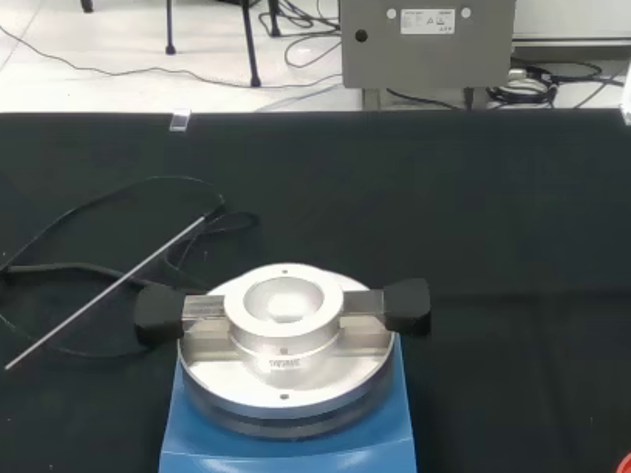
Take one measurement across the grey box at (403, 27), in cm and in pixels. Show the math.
Real size ≈ 42.3 cm
Edge pixels: (342, 27), (512, 27)
Apparent size = 512 - 342 = 170 px
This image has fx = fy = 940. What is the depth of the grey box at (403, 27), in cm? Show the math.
Distance from the camera = focal length · real size / apparent size = 940 · 42.3 / 170 = 233.9 cm
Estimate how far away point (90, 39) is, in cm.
295.2
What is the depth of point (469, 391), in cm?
71.7
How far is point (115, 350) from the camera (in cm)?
75.0
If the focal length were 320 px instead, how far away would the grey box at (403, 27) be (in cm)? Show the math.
Distance from the camera = focal length · real size / apparent size = 320 · 42.3 / 170 = 79.6 cm
